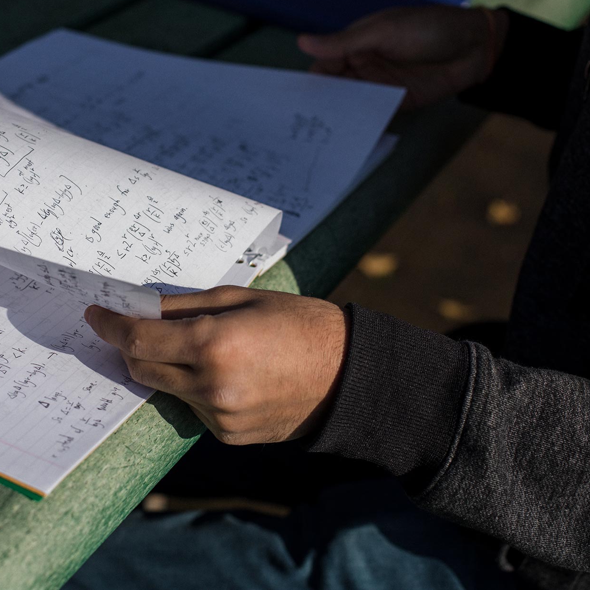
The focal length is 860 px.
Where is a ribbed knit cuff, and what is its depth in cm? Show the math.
Pixel: (397, 395)
Endpoints: (383, 466), (410, 325)
Size in the image = √((410 - 383)² + (466 - 325)²) = 144 px
Physical size ≈ 8.0 cm
Depth = focal length × physical size / size in the image = 860 × 8.0 / 144 = 47.8 cm
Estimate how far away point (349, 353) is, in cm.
47.6
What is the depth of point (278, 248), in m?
0.544
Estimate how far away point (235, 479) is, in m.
0.687
